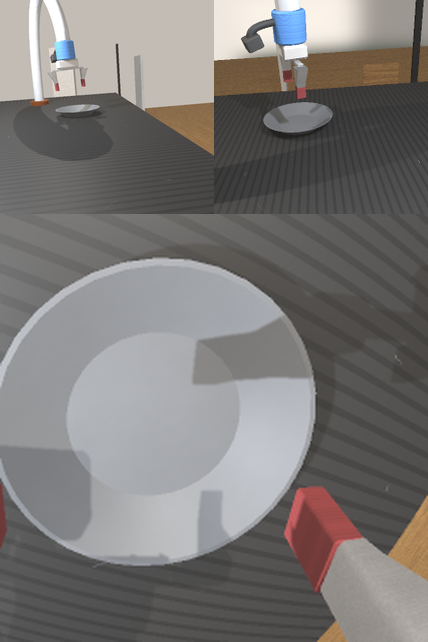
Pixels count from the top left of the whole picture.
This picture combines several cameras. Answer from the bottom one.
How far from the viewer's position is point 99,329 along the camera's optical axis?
0.173 m

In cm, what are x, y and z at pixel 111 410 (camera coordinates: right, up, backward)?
(-4.9, 0.8, -19.5)

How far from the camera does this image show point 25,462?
17.9cm

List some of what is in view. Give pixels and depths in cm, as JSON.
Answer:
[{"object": "plate", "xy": [153, 412], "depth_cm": 20.1}]

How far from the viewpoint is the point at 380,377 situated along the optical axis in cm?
24.1

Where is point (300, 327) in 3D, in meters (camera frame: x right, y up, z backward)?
(0.047, 0.051, -0.212)

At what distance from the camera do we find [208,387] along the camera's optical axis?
8.08 inches

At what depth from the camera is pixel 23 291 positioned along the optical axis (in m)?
0.164

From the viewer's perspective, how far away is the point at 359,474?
0.267 m

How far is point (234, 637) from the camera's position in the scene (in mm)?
302

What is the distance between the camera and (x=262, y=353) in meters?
0.196
